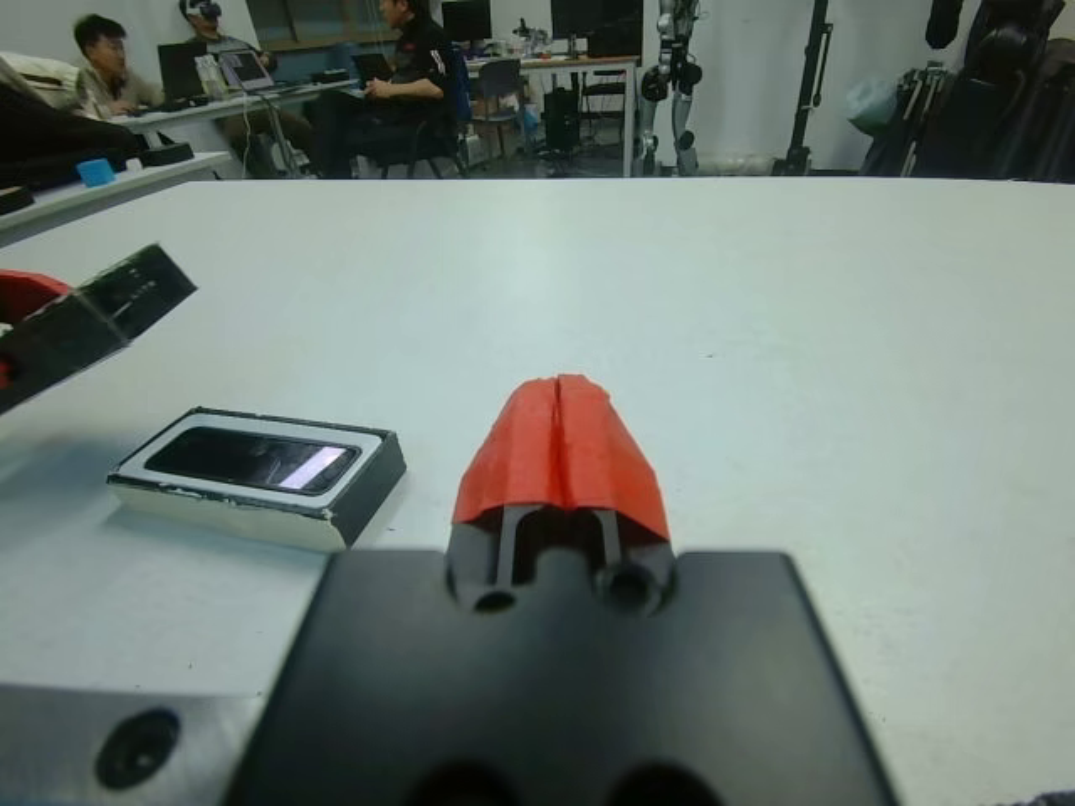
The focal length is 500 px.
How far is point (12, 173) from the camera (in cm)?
77.4
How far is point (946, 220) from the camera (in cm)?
45.3
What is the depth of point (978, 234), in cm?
41.9
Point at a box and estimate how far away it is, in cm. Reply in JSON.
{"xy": [326, 519], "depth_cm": 17.1}
